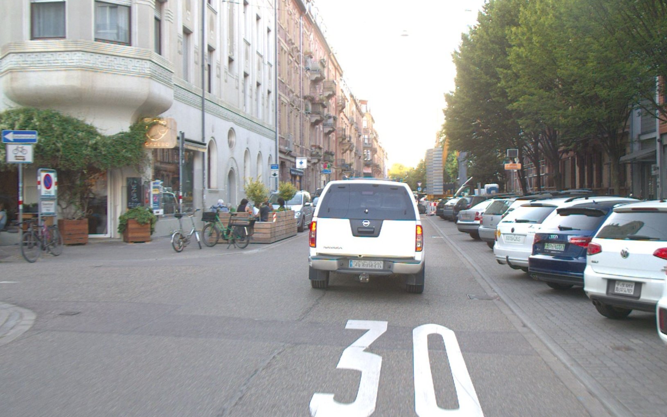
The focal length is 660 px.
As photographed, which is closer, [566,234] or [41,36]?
[566,234]

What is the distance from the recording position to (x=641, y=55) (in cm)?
2082

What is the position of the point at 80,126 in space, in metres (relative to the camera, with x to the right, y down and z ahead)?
(-6.99, -2.16, 18.14)

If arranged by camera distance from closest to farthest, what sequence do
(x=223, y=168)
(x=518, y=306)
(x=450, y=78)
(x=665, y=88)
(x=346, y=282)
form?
(x=518, y=306) < (x=346, y=282) < (x=665, y=88) < (x=223, y=168) < (x=450, y=78)

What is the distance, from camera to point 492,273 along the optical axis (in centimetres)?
1310

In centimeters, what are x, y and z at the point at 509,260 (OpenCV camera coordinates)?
(335, 95, 1266)

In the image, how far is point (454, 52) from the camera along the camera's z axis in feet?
128

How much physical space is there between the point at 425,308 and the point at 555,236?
266 cm

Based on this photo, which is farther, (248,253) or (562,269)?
(248,253)

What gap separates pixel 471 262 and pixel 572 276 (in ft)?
17.7

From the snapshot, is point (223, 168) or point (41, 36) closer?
point (41, 36)

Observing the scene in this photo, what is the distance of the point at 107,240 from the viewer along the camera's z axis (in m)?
19.7

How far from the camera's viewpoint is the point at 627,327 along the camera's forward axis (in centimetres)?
775

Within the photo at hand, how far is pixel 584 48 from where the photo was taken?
19293mm

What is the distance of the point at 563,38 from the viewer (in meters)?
20.2

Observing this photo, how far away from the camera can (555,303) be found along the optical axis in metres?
9.61

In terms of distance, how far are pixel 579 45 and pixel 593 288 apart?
16.1m

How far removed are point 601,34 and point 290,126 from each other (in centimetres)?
2972

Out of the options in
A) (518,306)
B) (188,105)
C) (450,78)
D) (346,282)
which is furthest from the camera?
(450,78)

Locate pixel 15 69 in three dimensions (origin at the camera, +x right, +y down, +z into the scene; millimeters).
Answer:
(-8809, -3678, 18139)

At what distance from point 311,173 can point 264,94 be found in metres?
20.8

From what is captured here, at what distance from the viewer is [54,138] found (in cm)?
1743

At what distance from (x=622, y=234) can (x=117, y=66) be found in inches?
591
